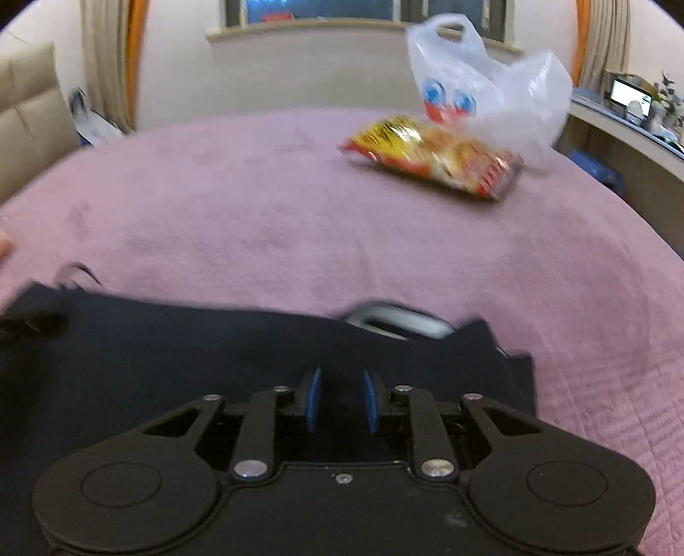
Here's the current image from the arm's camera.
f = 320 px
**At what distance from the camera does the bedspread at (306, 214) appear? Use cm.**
Approximately 35.0 centimeters

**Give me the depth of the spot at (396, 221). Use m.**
Approximately 0.341 meters

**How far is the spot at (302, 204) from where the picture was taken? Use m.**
Approximately 0.368 meters

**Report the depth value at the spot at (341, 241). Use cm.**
Approximately 30.9 centimeters

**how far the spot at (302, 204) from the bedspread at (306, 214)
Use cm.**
Approximately 2.6 centimeters

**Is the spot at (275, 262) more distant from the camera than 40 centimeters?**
No

